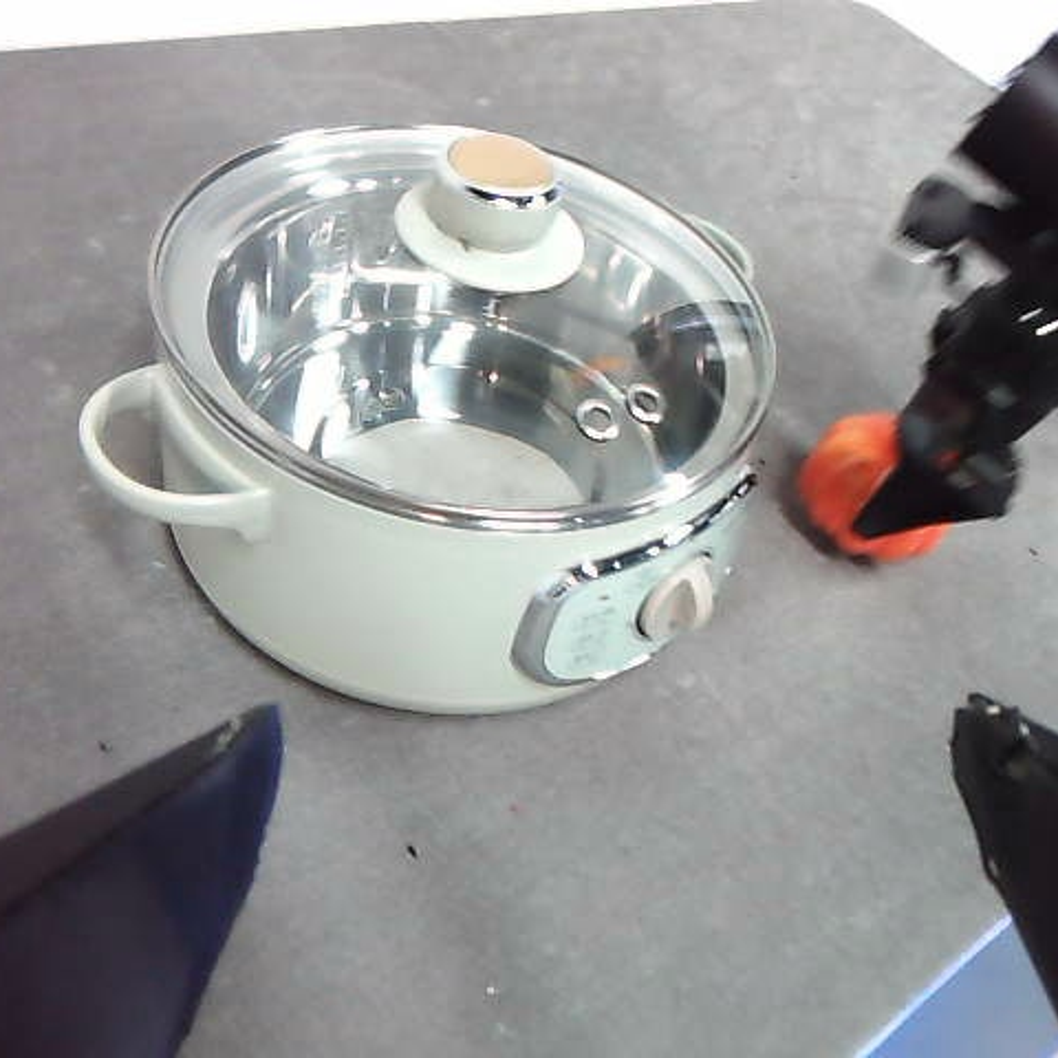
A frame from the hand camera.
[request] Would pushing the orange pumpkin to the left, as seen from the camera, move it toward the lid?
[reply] Yes
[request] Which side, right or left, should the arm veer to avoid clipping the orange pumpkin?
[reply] Left
